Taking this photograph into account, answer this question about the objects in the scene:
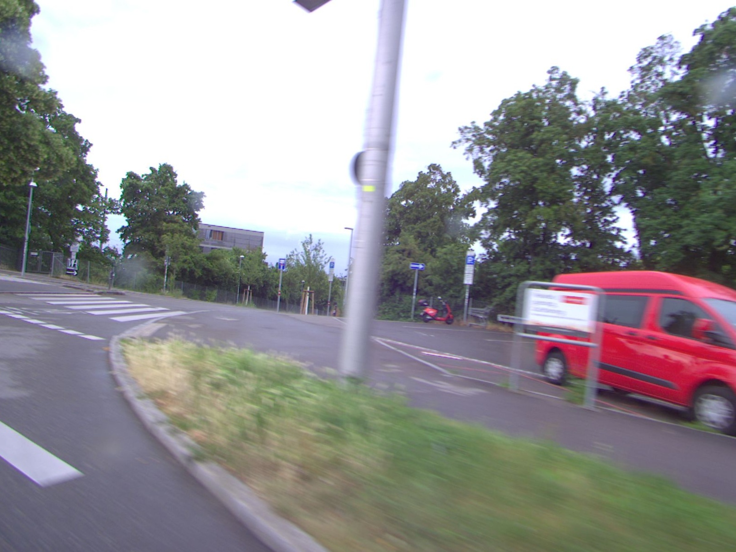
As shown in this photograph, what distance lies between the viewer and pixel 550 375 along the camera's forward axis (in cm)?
930

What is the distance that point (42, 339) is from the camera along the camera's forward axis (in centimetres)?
747

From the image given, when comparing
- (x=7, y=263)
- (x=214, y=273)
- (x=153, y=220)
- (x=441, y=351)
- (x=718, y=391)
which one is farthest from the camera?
(x=214, y=273)

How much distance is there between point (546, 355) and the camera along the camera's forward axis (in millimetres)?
9604

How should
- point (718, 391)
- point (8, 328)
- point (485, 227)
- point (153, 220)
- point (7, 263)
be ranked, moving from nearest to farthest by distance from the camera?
point (718, 391) → point (8, 328) → point (485, 227) → point (7, 263) → point (153, 220)

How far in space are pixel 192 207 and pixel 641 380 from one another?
153 ft

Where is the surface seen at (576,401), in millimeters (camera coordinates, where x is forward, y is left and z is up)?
(6393, -2985, -1729)

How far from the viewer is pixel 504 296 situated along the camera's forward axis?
21996 mm

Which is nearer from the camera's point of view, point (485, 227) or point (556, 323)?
point (556, 323)

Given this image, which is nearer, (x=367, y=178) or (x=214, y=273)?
(x=367, y=178)

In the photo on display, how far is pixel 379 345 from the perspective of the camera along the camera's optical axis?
11.3 m

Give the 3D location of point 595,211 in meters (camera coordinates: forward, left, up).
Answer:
(22.39, -11.27, 3.08)

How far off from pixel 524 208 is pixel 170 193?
39421 millimetres

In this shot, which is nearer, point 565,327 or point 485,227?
point 565,327

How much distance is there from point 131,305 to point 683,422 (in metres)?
16.6

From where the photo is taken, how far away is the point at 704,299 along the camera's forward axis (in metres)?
6.78

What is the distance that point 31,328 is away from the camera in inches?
333

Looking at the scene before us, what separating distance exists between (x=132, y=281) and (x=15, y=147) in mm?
29267

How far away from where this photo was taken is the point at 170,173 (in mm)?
47571

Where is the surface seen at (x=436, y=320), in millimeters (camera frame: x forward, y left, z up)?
(22243, -3404, -2098)

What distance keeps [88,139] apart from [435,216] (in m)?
28.2

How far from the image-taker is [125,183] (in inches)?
1724

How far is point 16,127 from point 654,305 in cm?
1765
